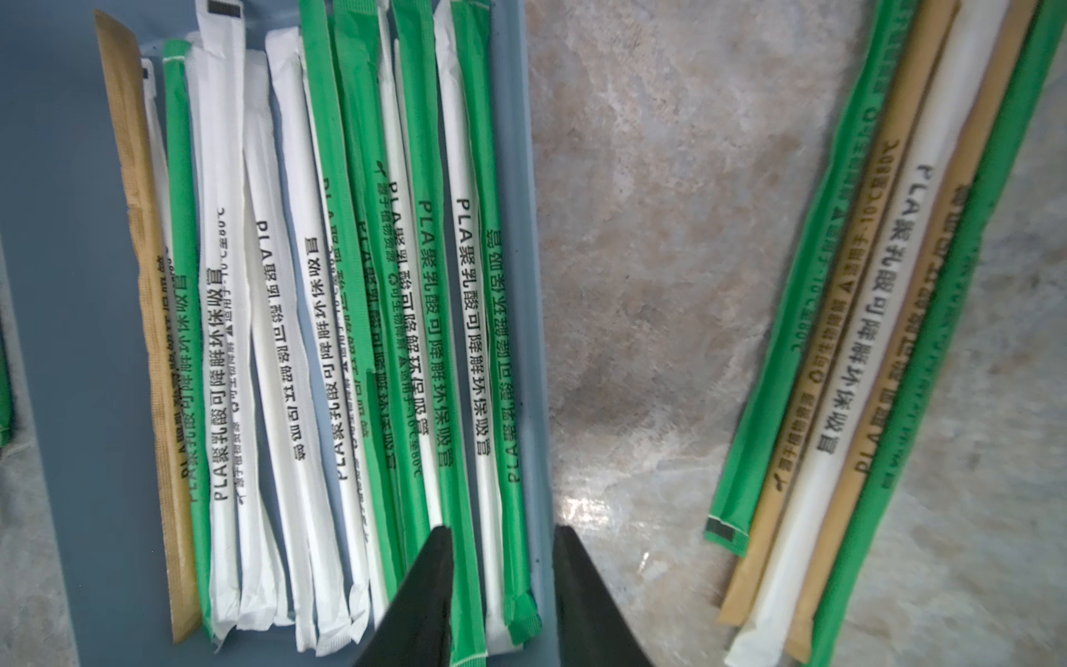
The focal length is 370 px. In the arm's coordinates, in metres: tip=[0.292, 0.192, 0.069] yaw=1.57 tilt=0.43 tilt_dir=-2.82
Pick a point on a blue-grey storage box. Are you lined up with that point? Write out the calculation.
Blue-grey storage box: at (75, 293)
Going straight down, the gripper lands at: (539, 462)
Offset right in the image ≈ -0.183 m
Offset up in the image ≈ 0.062 m
Image right, in the arm's axes = (cos(yaw), sin(yaw)) = (cos(1.57), sin(1.57)) = (0.001, 1.000)
Image up, in the arm's axes = (-sin(yaw), cos(yaw)) = (-1.000, 0.001)
Move = offset right × image right + offset up × image up = -0.183 × (0.001, 1.000) + 0.062 × (-1.000, 0.001) = (-0.062, -0.183) m
Goal = tip + move = (0.292, 0.192) + (-0.062, -0.183) = (0.230, 0.009) m
Distance to move = √((-0.062)² + (-0.183)²) = 0.193 m
Lined up (within 0.02 m)? 0.193 ≥ 0.02, so no
